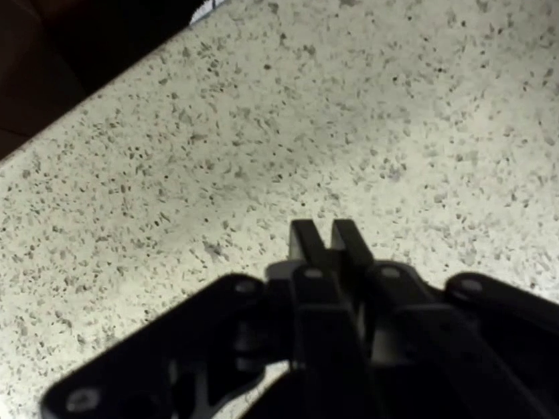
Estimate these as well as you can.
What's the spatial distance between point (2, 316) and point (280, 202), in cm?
It comes to 18.5 centimeters.
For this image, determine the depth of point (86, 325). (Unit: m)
Close to 0.285 meters.
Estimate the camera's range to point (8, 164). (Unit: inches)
It's 11.6 inches away.
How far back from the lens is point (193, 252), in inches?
The camera is 11.0 inches from point (193, 252).
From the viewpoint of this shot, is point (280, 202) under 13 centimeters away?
No
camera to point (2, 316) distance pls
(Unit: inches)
Approximately 11.4 inches.
